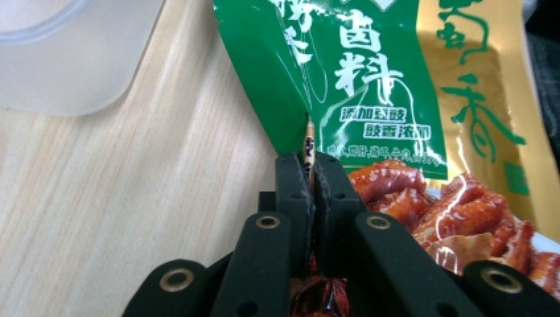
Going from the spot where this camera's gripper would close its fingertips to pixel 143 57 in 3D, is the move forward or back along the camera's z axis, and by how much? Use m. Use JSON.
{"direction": "forward", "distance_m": 0.019}

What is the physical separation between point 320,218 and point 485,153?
90 mm

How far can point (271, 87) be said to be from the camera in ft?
0.330

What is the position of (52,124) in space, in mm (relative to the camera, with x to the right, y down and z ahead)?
(-93, -14, 116)

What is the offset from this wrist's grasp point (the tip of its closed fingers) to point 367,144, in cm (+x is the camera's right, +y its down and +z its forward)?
(2.6, -1.3, 0.2)

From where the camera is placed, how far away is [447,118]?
0.123m

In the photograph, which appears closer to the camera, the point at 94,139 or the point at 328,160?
the point at 328,160

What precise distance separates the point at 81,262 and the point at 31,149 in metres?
0.050

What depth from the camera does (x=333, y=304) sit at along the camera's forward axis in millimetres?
81

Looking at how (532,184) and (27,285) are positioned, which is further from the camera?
(532,184)

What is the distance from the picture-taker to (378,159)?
111 millimetres

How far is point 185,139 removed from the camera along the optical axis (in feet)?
0.397

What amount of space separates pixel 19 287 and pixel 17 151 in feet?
0.166

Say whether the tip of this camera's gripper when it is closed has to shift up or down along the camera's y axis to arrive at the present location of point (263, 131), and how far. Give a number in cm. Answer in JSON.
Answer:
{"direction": "up", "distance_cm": 1.9}

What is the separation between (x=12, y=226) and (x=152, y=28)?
0.101 meters

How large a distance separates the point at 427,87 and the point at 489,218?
0.059m

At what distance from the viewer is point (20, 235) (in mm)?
101

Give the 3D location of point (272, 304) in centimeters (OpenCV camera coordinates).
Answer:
(-0.1, 2.4, 4.7)

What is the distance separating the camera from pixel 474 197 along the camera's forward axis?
0.357 ft

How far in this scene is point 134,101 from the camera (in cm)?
12.4

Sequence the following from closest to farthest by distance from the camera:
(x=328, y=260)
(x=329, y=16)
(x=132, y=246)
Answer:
(x=328, y=260) < (x=132, y=246) < (x=329, y=16)

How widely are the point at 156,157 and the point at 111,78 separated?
3.9 centimetres

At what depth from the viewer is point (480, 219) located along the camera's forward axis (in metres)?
0.099

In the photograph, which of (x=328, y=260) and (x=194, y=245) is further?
(x=194, y=245)

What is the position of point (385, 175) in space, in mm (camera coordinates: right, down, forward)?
(34, 5, 93)

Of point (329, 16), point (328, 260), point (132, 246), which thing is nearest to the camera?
point (328, 260)

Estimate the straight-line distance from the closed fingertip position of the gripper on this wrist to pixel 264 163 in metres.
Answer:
0.018
